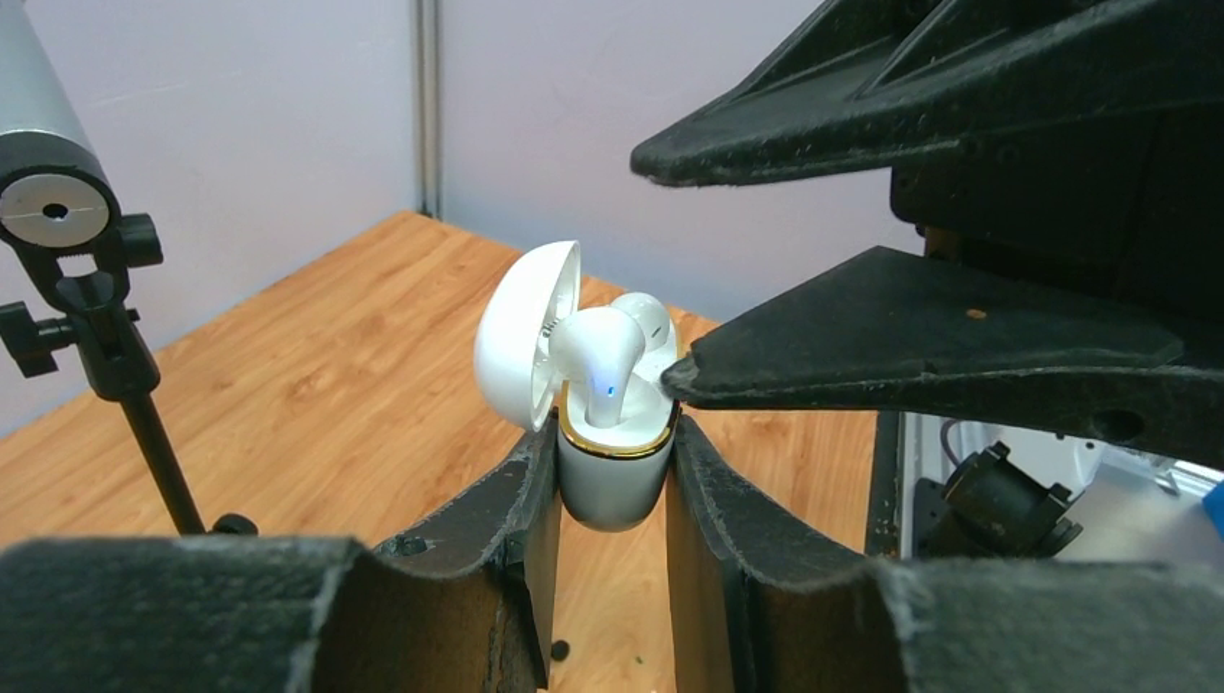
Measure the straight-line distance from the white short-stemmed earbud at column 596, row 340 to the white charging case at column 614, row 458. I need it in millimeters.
21 millimeters
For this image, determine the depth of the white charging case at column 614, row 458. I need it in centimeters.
11 centimeters
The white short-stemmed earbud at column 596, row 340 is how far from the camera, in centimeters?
11 centimeters
